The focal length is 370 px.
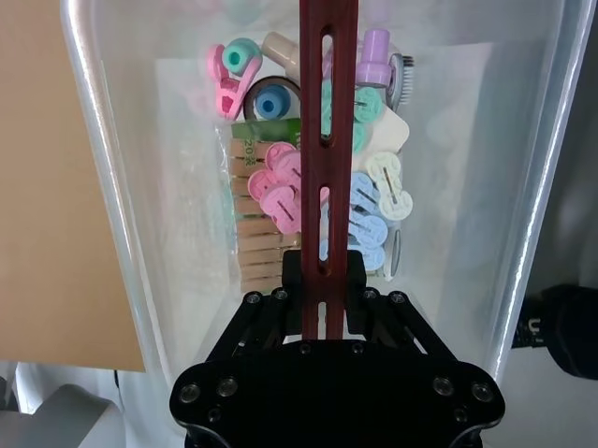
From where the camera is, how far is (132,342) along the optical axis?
0.489 meters

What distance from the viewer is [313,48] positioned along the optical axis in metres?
0.134

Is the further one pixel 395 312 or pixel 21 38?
pixel 21 38

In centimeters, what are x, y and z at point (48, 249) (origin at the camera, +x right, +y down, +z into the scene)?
(-31.2, 3.2, 45.1)

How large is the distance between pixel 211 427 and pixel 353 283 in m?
0.083

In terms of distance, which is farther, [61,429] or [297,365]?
[61,429]

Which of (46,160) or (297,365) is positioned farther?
(46,160)

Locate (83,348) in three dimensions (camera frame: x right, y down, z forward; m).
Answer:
(-0.295, 0.171, 0.496)

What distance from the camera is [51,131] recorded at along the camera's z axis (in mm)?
405

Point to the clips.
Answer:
(281,191)

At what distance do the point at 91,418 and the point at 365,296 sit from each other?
552mm

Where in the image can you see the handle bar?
(327, 111)

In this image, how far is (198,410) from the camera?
10.2cm

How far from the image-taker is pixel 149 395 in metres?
0.690

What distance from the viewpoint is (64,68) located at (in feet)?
1.255

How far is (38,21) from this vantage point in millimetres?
369

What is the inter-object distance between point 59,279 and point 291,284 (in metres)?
0.433

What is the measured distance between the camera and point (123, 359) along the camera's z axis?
49.8 centimetres
